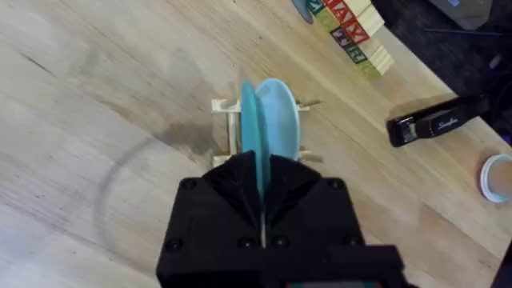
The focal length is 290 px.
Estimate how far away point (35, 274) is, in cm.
30.2
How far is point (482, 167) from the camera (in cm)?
48.5
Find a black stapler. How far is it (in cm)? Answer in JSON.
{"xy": [433, 121], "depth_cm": 38.6}
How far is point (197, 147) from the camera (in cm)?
35.1
